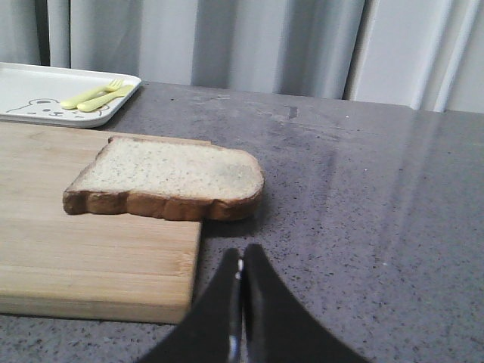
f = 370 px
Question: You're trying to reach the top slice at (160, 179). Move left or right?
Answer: left

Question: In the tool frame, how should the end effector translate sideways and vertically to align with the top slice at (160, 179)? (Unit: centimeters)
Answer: left 6.4, then down 3.2

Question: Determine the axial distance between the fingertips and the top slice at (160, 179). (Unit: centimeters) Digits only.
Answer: 16.2

